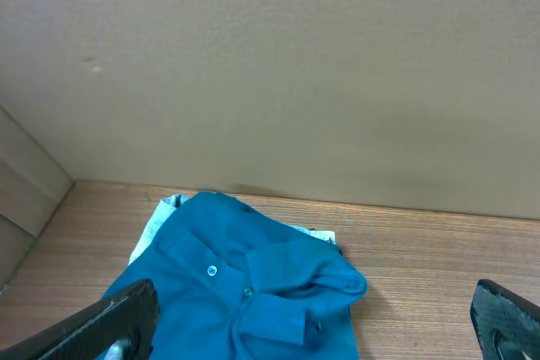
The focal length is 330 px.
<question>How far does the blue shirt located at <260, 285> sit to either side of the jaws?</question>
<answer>59 millimetres left</answer>
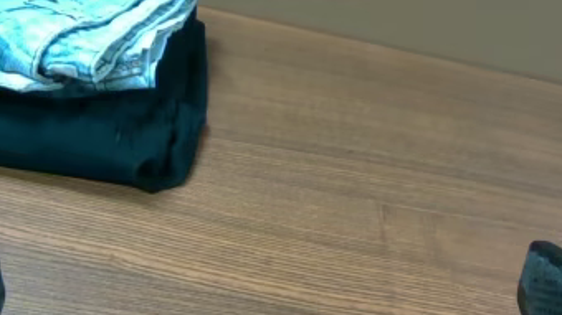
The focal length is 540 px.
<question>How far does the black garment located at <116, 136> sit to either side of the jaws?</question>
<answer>94 millimetres left</answer>
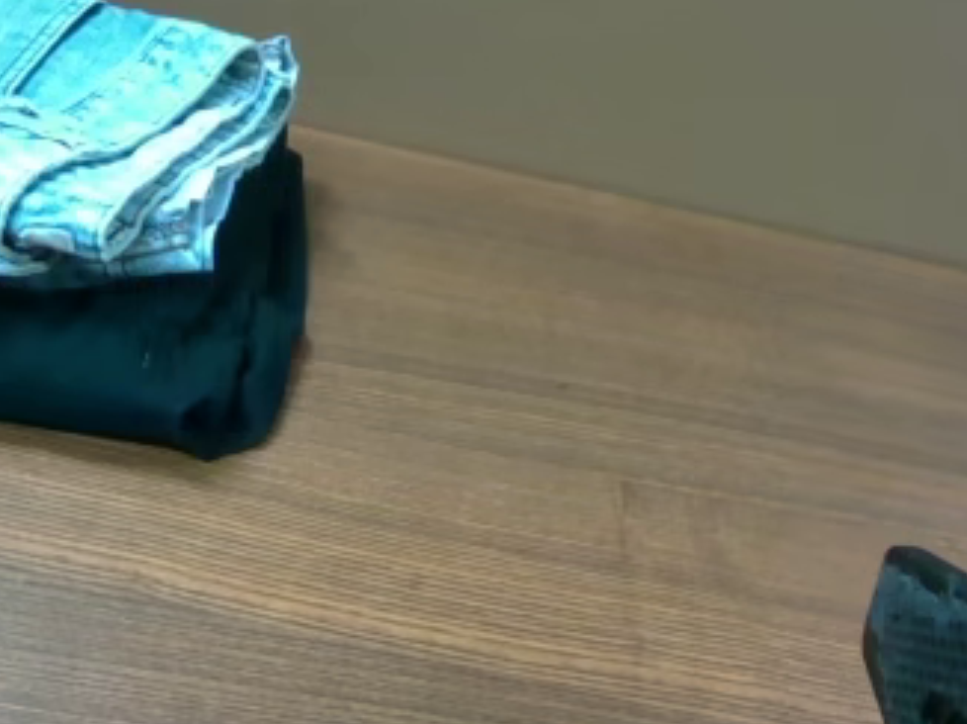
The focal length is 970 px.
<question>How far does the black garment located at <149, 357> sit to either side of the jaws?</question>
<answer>92 millimetres left</answer>
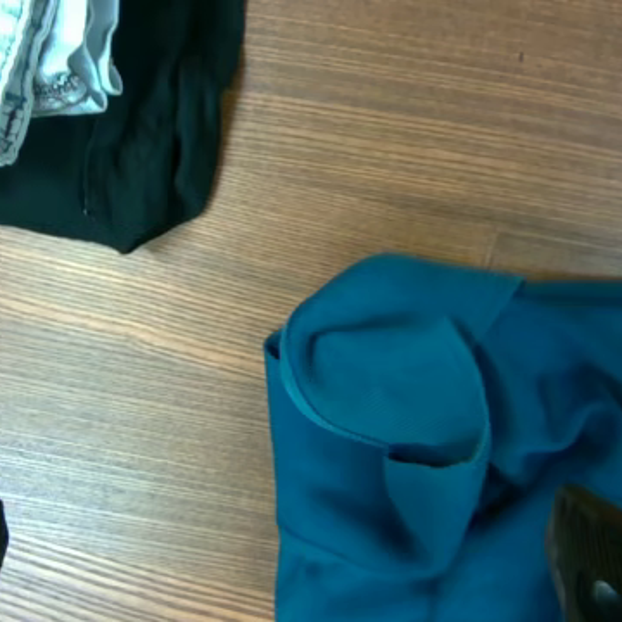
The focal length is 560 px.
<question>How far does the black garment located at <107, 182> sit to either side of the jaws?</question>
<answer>74 millimetres left</answer>
